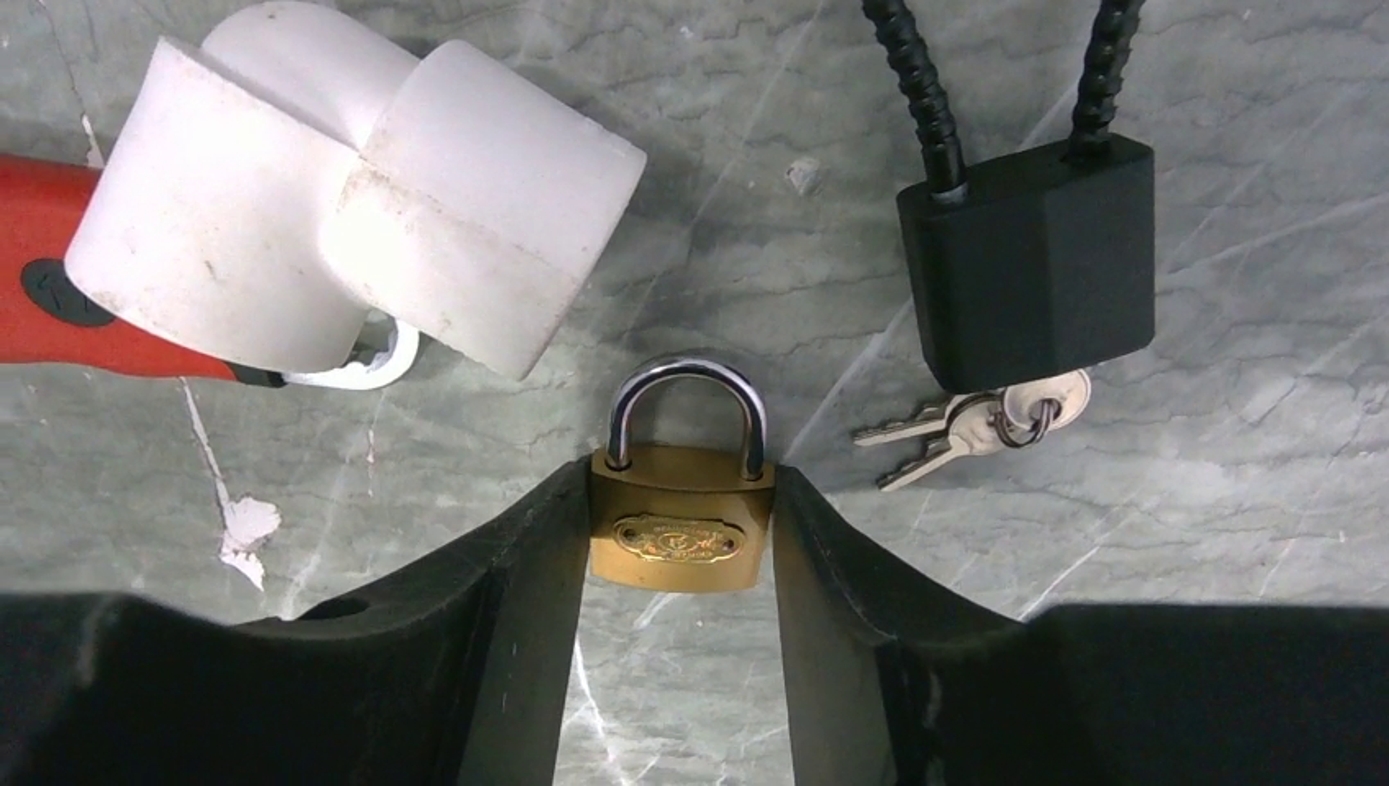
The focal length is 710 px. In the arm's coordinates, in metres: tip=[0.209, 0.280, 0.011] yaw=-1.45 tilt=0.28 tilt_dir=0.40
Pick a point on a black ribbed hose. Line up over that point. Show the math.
Black ribbed hose: at (918, 77)
Going straight down, the gripper lands at: (679, 478)
Error right in the image ≈ 0.035 m
Error up in the image ≈ 0.080 m
Image right, in the arm's axes = (cos(yaw), sin(yaw)) = (cos(-1.45), sin(-1.45)) = (0.121, -0.993)
Image up, in the arm's axes = (-sin(yaw), cos(yaw)) = (0.993, 0.121)
Move = error right * image right + error up * image up = 0.035 * (0.121, -0.993) + 0.080 * (0.993, 0.121) = (0.084, -0.025) m
Target = tip + move = (0.209, 0.280) + (0.084, -0.025) = (0.293, 0.255) m
Distance to move = sqrt(0.084^2 + (-0.025)^2) = 0.088 m
Already lined up (within 0.02 m)? 0.088 >= 0.02, so no
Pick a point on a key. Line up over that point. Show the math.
Key: at (972, 438)
Going straight down, the gripper lands at: (679, 478)
Error right in the image ≈ 0.058 m
Error up in the image ≈ 0.011 m
Image right, in the arm's axes = (cos(yaw), sin(yaw)) = (cos(-1.45), sin(-1.45)) = (0.121, -0.993)
Image up, in the arm's axes = (-sin(yaw), cos(yaw)) = (0.993, 0.121)
Move = error right * image right + error up * image up = 0.058 * (0.121, -0.993) + 0.011 * (0.993, 0.121) = (0.018, -0.056) m
Target = tip + move = (0.209, 0.280) + (0.018, -0.056) = (0.227, 0.224) m
Distance to move = sqrt(0.018^2 + (-0.056)^2) = 0.059 m
Already lined up (within 0.02 m)? 0.059 >= 0.02, so no
